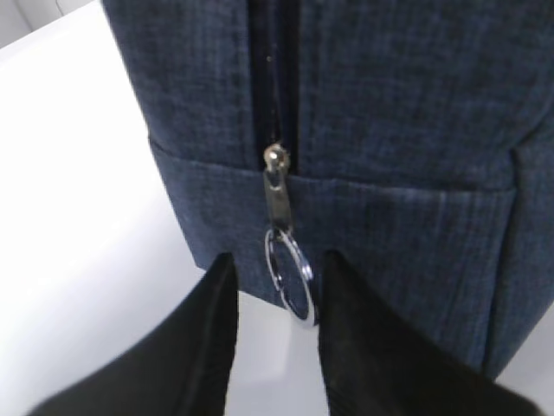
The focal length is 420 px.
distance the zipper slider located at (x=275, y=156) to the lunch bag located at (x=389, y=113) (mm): 31
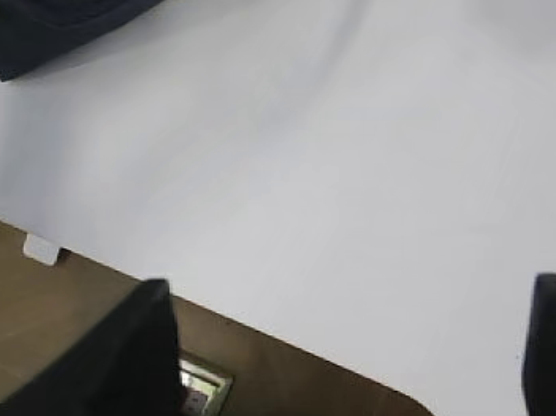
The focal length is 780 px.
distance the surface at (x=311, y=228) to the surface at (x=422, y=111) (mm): 102
